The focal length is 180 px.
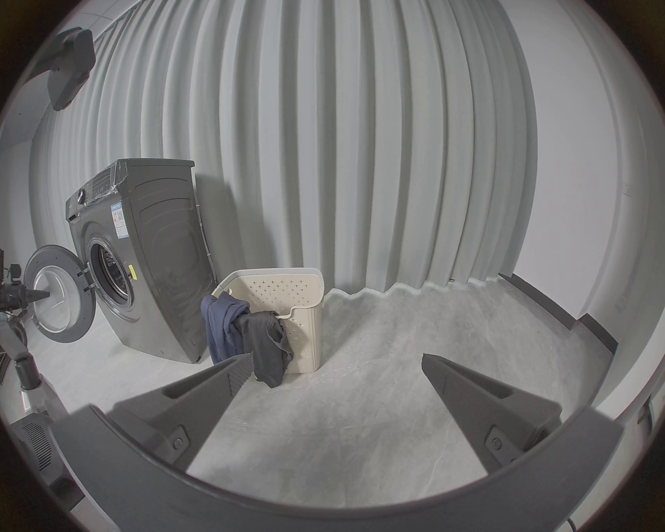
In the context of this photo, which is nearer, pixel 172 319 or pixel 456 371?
pixel 456 371

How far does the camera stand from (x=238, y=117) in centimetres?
65.1

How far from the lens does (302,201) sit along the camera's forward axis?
0.905 meters

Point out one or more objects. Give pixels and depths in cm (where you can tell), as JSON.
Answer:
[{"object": "dark skirting board", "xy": [553, 308]}, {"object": "dark grey garment", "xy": [267, 344], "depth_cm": 49.0}, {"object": "cream laundry basket", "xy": [304, 304]}, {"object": "blue garment", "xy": [221, 325], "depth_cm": 44.4}, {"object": "grey washing machine", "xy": [159, 256]}]

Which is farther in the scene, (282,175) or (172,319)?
(282,175)

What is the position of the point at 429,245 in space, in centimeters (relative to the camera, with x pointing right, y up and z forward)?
(59.4, 12.5, 101.0)

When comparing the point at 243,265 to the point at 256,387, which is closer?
the point at 256,387

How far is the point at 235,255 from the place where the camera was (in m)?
0.996

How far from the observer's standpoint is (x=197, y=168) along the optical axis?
2.318 ft

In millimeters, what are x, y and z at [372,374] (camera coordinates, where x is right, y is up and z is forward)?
(157, -431, 634)

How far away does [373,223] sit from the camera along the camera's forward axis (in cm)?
99.1

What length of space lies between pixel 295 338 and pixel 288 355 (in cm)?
6.2

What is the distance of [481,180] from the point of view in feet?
2.791

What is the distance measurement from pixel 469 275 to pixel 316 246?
1.151m

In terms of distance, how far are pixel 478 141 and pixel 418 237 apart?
2.393 ft

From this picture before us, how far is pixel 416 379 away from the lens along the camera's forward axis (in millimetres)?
593

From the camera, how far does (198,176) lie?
725 millimetres

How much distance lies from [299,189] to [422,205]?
27.01 inches
